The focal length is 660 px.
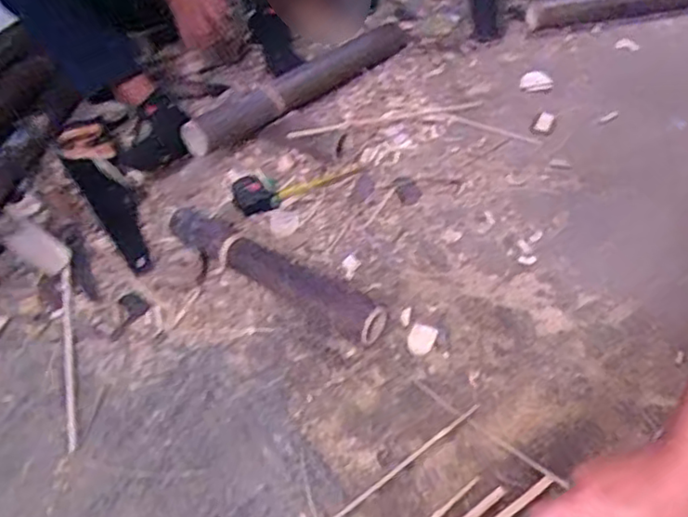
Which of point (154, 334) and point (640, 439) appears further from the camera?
point (154, 334)

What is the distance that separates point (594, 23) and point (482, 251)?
827 mm

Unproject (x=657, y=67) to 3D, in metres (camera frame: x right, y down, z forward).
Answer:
(0.706, -0.429, 1.476)

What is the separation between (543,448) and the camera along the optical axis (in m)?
0.86

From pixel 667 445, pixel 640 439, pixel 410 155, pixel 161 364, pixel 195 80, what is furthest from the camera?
pixel 195 80

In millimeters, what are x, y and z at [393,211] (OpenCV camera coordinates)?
(89, -85, 1189)

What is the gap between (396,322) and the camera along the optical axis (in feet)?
3.40

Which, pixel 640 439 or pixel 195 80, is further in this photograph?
pixel 195 80

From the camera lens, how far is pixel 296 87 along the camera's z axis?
1.41m

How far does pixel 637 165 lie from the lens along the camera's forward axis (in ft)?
4.05

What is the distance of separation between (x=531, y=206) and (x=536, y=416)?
16.60 inches

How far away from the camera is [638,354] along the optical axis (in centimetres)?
95.3

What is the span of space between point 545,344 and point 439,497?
0.29 meters

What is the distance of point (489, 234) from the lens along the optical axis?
1.13 meters

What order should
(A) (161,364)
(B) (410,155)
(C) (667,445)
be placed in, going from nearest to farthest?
(C) (667,445), (A) (161,364), (B) (410,155)

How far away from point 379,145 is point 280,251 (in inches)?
13.01

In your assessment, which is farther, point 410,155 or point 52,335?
point 410,155

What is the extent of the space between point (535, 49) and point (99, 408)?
1267mm

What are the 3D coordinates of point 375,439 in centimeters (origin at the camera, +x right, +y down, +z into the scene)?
(4.3, 24.7, 89.7)

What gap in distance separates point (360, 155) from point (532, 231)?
14.56 inches

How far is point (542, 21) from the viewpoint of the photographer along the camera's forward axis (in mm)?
1614

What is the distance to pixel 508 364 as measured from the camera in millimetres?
958

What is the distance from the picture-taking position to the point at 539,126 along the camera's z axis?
1336 millimetres
